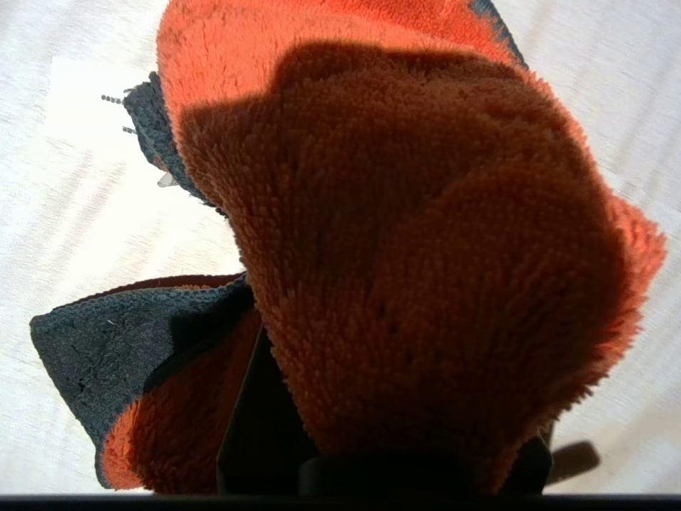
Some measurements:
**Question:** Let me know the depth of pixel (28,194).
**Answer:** 18.9 cm

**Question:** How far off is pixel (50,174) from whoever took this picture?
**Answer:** 18.7 cm

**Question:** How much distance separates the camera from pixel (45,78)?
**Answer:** 17.8 cm

